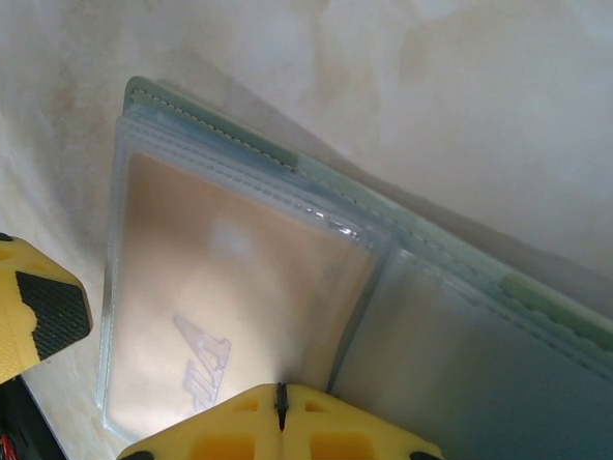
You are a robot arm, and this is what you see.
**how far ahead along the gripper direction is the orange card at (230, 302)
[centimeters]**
1.1cm

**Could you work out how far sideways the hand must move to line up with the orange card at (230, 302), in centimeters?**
Left 1.2cm

